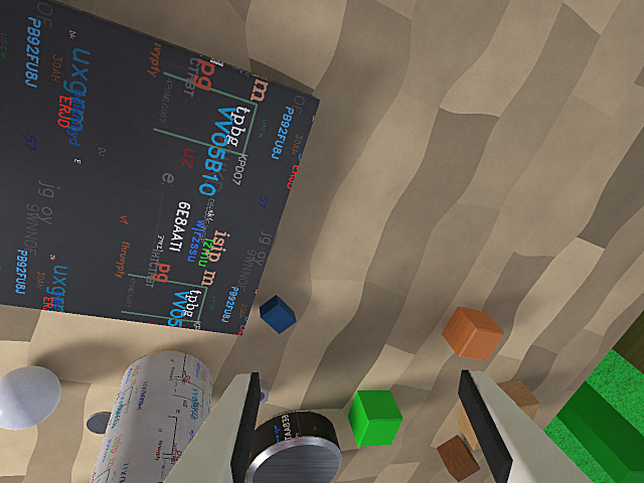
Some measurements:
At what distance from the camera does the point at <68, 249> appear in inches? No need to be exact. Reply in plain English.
About 8 inches from the camera.

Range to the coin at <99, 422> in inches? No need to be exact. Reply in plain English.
Its depth is about 12 inches.

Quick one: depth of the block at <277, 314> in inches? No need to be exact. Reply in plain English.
Maybe 11 inches.

